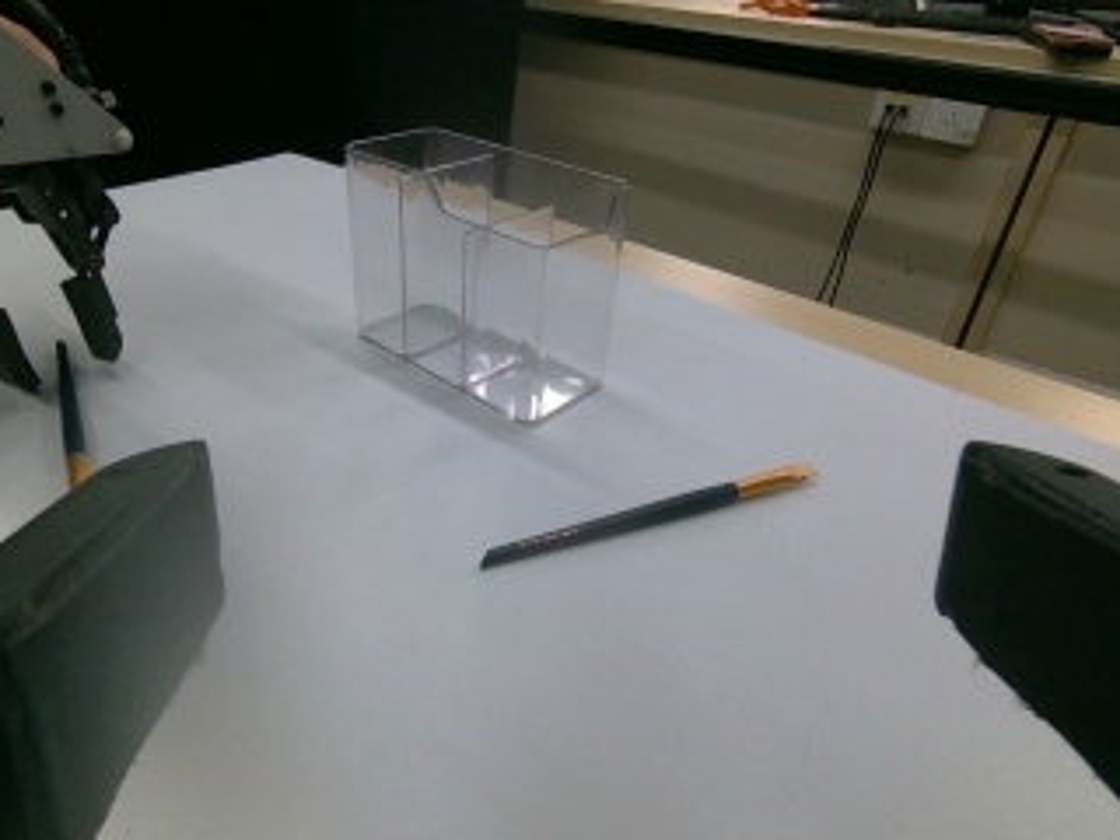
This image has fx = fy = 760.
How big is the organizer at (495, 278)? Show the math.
Physical span ≈ 12.2 cm
Edges: (460, 390), (492, 144)
Span in the image = sqrt((492 - 460)^2 + (390 - 144)^2) = 248 px
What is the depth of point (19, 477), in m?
0.297
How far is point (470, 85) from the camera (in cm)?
140.7
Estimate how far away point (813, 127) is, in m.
1.408
